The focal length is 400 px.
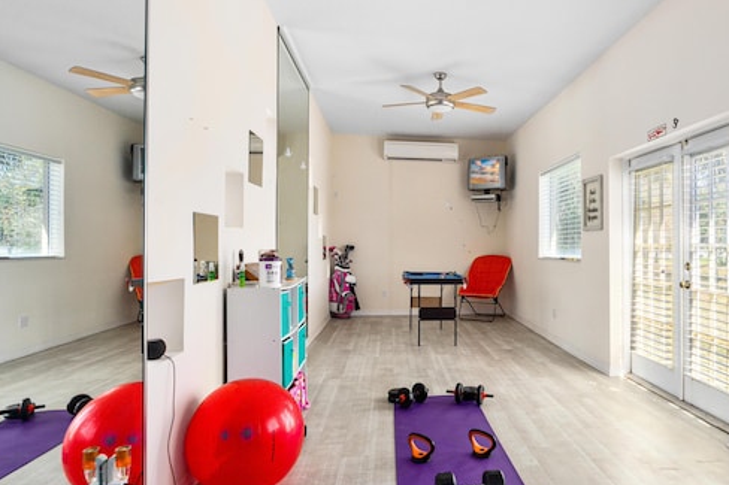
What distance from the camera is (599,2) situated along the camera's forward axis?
287 cm

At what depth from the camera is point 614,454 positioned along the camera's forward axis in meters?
2.17

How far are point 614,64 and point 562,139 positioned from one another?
47.2 inches

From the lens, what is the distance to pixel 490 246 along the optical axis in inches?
265

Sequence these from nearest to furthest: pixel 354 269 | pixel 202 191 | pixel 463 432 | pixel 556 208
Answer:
pixel 202 191 < pixel 463 432 < pixel 556 208 < pixel 354 269

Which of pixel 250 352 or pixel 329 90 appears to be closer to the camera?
pixel 250 352

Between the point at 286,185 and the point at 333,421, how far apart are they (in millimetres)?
2289

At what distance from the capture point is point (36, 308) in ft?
4.24

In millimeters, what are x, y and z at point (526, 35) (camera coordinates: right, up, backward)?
(1443, 1830, -3402)

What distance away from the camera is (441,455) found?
89.5 inches

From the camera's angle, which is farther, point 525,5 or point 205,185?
point 525,5

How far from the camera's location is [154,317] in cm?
181

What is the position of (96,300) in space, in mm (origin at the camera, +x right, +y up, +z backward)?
(-921, -204, -1505)

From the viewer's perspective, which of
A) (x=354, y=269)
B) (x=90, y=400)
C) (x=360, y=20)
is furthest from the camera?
(x=354, y=269)

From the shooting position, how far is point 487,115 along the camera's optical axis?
219 inches

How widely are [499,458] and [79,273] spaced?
218 cm

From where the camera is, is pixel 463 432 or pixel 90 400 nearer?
pixel 90 400

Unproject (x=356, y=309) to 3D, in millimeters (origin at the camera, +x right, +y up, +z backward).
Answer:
(-96, -1132, -6768)

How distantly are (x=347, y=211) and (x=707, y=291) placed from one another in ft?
16.9

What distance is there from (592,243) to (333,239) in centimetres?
415

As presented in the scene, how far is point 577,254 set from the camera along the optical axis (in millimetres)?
4379

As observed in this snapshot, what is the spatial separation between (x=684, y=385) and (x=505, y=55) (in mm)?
3260

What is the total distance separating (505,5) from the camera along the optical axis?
9.84 feet
